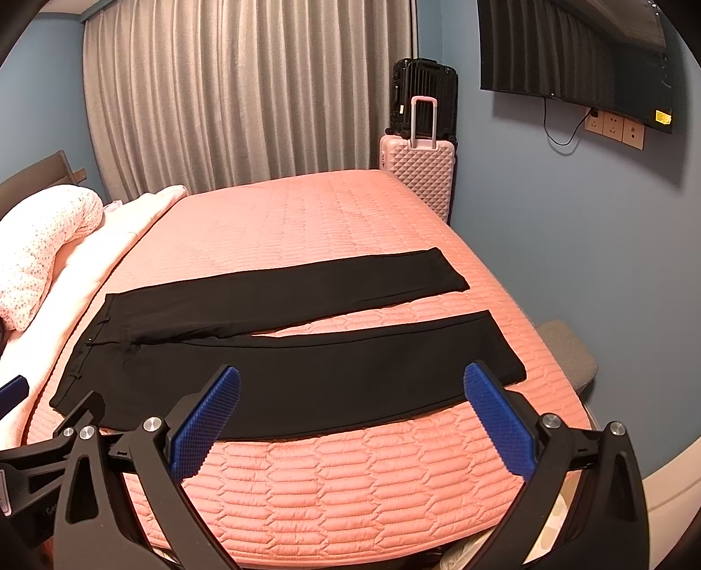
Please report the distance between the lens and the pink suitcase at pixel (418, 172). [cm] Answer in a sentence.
The pink suitcase at pixel (418, 172) sits 152.9 cm from the camera.
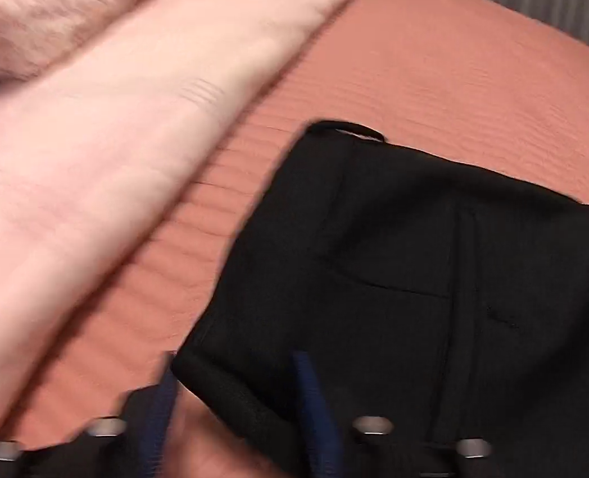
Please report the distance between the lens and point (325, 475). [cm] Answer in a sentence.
Point (325, 475) sits 6.2 cm from the camera.
